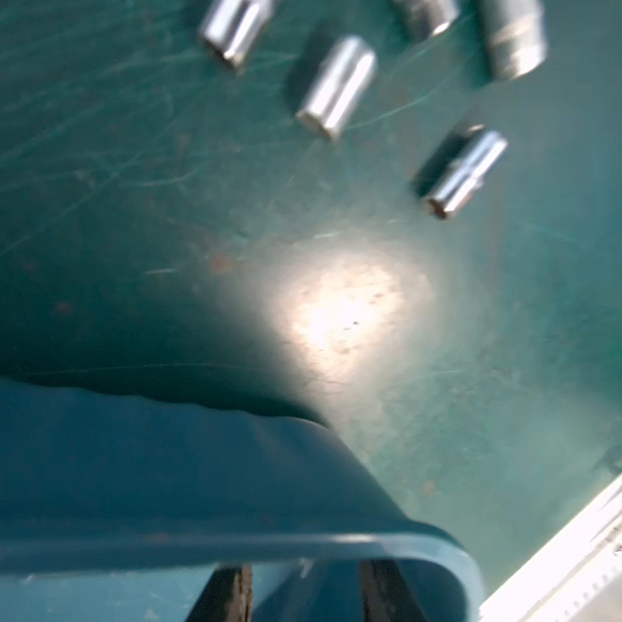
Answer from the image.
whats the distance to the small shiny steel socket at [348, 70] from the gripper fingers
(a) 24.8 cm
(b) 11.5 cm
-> (b)
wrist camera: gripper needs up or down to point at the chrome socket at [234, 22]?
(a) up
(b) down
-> (a)
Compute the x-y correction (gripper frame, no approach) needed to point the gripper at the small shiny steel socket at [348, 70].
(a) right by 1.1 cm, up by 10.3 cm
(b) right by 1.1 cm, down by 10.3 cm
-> (a)
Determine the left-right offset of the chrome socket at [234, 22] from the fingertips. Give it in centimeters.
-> left by 1.8 cm
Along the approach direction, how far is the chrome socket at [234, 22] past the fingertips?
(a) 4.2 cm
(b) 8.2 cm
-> (a)
